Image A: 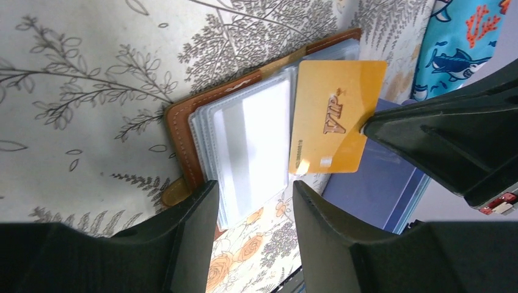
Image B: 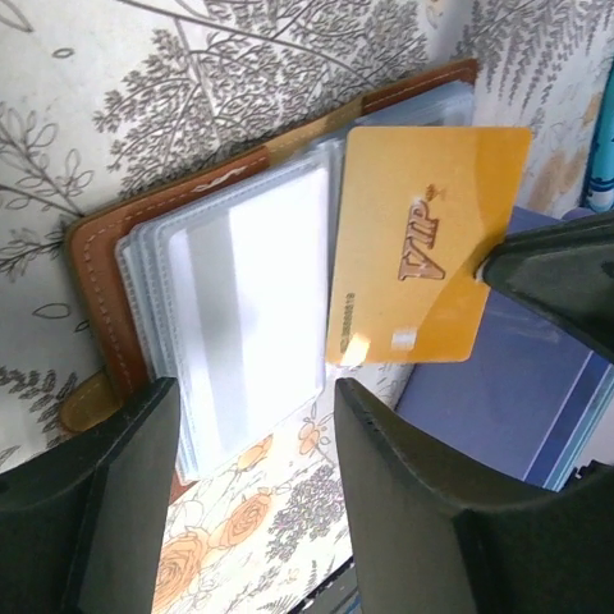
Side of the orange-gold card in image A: right.
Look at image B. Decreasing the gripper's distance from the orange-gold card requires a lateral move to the right.
